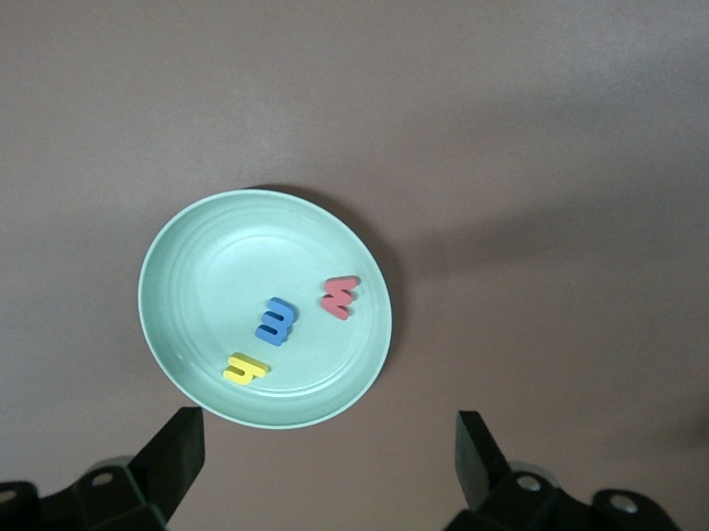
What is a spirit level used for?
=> It is used to check whether a surface is perfectly horizontal or vertical.
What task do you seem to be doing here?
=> Picking or placing small letters on a plate
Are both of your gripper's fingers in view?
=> Yes, both fingers can be seen.
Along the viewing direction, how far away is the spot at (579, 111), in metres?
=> 0.294 m.
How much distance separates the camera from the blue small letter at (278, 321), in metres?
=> 0.347 m.
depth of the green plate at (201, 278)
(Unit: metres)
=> 0.349 m.
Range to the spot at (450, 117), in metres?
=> 0.303 m.
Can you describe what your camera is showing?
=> A light green plate holding red, blue and yellow letter-shaped pieces sits on a plain greyish-brown surface, with two black gripper fingers at the bottom of the view.
